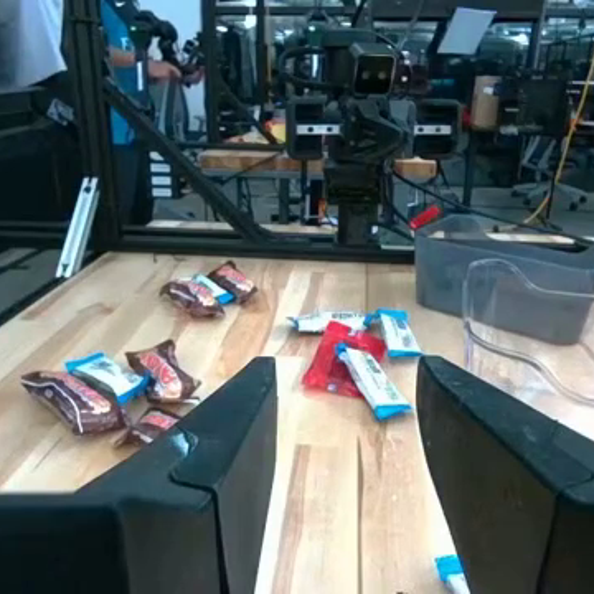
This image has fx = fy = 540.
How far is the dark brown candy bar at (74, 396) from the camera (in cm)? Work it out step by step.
Real size ≈ 2.8 cm
Edge pixels: (61, 418), (83, 383)
Apparent size = √((83 - 61)² + (418 - 383)²) = 41 px
Distance from the camera = focal length · real size / apparent size = 540 · 2.8 / 41 = 36.9 cm
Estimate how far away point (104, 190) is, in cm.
74.5
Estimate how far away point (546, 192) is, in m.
3.931
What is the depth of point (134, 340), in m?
0.519
